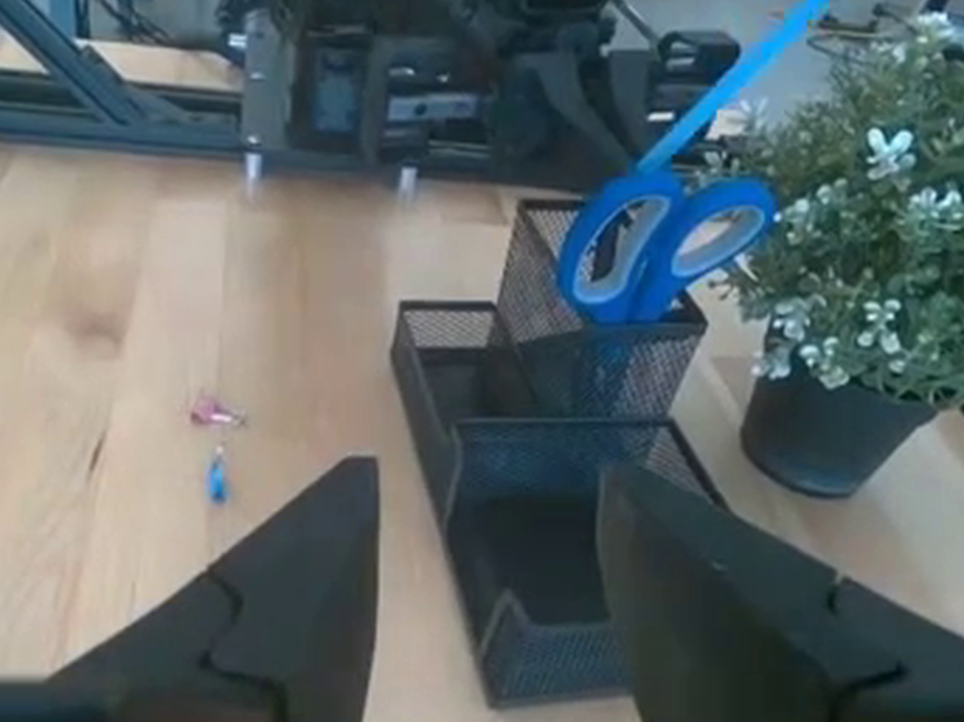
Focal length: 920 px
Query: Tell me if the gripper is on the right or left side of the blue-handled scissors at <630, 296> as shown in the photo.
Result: left
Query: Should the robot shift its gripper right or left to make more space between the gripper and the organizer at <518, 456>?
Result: left
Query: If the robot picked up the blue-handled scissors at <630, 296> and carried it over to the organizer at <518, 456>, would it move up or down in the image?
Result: down
